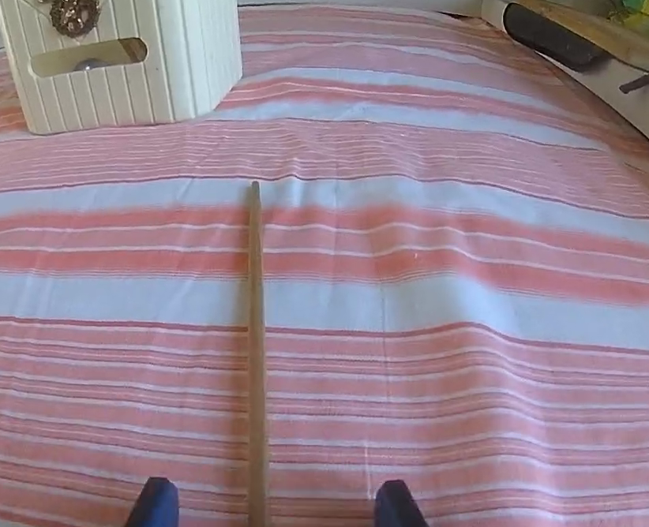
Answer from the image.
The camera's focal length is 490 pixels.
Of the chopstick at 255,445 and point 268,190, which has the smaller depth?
The chopstick at 255,445.
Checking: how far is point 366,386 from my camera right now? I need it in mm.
152 millimetres.
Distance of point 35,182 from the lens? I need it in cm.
26.0 centimetres.
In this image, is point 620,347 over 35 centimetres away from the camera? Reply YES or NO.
NO.
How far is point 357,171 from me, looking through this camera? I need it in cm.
26.0 centimetres.
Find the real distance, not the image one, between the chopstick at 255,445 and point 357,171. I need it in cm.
16.8 centimetres.
